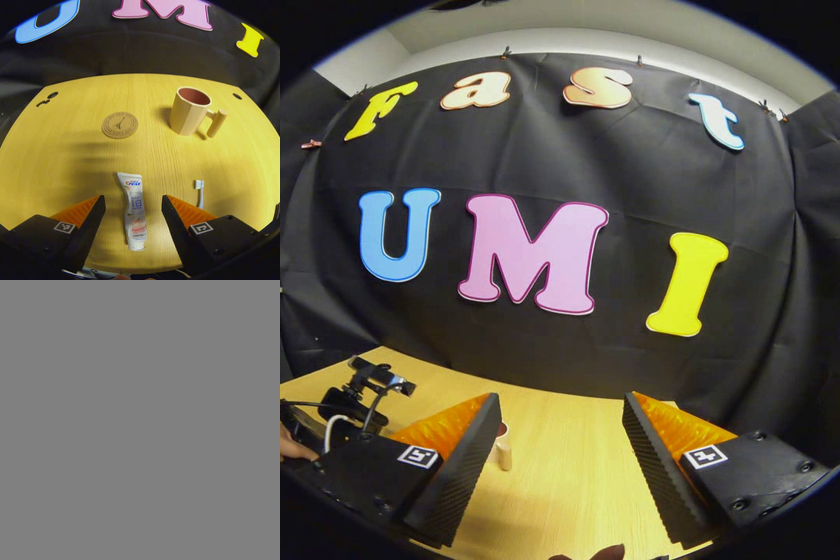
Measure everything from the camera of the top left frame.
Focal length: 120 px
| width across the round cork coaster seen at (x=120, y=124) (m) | 0.092 |
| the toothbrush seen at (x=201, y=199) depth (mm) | 193 |
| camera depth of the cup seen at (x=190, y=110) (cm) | 22.4 |
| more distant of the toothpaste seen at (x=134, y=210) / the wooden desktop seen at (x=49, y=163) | wooden desktop |
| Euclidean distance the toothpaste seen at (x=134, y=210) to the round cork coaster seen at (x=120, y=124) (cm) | 22.3 |
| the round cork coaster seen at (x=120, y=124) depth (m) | 0.307 |
